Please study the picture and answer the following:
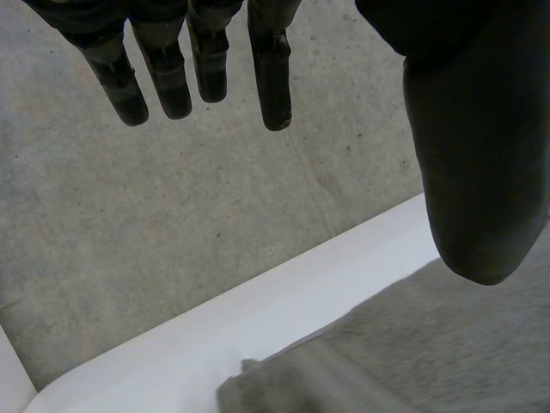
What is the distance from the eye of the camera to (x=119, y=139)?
56.5cm

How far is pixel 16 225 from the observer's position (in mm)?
523

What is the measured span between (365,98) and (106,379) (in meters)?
0.67

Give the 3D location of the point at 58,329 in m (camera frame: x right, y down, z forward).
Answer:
(-0.351, 0.193, 0.539)

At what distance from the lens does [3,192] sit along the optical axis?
519mm

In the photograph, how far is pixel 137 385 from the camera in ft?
1.42

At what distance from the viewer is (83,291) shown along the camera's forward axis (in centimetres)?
55.0

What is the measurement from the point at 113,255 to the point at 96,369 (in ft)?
0.57

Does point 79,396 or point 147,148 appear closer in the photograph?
point 79,396

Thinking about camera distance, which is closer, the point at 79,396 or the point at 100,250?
the point at 79,396

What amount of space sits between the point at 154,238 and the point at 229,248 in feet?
0.43

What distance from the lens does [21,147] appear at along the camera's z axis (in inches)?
20.67

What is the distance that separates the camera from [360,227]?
0.66 m

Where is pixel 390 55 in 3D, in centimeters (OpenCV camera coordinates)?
(24.4, -32.7, 71.3)

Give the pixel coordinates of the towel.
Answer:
(430, 353)

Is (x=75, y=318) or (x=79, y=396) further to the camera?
(x=75, y=318)

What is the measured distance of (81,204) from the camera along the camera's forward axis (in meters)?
0.55

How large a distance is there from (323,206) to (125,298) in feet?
1.29
